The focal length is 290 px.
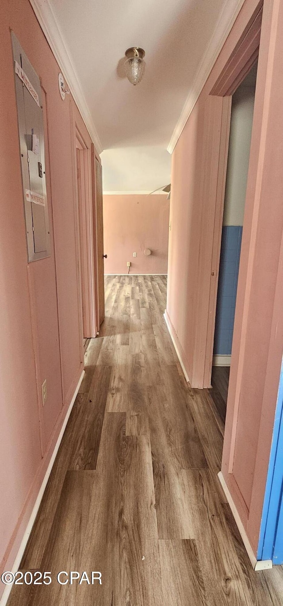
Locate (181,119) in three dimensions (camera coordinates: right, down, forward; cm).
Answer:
(38, -173, 269)

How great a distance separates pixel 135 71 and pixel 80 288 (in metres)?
1.58

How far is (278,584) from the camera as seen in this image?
1.05 m

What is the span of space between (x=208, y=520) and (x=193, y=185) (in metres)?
2.20

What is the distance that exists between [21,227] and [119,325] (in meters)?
2.76

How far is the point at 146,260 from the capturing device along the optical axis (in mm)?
7879

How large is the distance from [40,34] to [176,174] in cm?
214

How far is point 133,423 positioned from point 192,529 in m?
0.75

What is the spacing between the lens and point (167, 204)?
7547 millimetres

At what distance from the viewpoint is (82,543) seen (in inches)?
46.0

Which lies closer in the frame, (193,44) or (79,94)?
(193,44)

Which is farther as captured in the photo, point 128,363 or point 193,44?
point 128,363

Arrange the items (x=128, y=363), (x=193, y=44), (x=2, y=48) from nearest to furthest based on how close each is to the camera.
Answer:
1. (x=2, y=48)
2. (x=193, y=44)
3. (x=128, y=363)

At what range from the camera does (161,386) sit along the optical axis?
2357mm

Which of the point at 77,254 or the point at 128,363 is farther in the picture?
the point at 128,363

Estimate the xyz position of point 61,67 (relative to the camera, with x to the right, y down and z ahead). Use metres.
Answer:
(-0.50, -1.47, 1.78)

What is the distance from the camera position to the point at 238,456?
132 centimetres

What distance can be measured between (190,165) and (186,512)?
2423mm

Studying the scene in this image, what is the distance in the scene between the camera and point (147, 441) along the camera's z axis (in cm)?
174

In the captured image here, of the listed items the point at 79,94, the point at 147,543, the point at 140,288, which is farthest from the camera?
the point at 140,288

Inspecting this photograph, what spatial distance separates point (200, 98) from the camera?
2.07m

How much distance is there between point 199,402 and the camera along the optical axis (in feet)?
7.02

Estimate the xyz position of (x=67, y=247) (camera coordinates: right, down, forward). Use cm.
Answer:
(-52, -39, 201)
